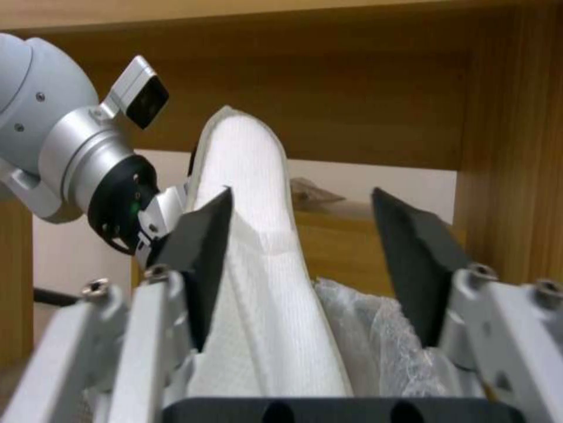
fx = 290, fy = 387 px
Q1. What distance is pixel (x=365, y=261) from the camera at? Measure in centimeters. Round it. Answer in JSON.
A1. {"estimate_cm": 48}

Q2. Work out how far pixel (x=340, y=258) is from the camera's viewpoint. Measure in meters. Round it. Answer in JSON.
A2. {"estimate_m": 0.49}

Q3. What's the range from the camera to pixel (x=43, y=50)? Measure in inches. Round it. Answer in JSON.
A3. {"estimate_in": 10}

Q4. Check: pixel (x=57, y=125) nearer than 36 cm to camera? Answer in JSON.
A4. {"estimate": true}

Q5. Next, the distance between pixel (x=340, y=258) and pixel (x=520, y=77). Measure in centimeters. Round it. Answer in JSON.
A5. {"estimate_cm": 33}

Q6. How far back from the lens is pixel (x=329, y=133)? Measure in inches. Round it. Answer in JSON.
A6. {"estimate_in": 28}

